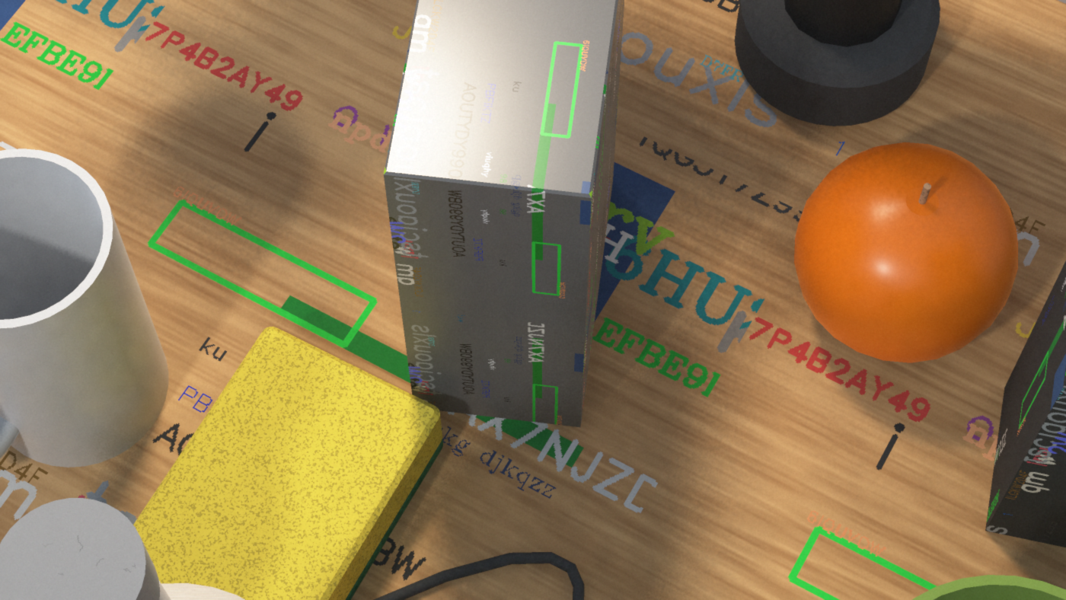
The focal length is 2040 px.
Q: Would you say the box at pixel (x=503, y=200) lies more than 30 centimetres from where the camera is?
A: yes
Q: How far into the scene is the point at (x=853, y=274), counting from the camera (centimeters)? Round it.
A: 70
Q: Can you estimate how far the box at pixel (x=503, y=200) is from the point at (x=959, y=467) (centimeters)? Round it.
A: 23
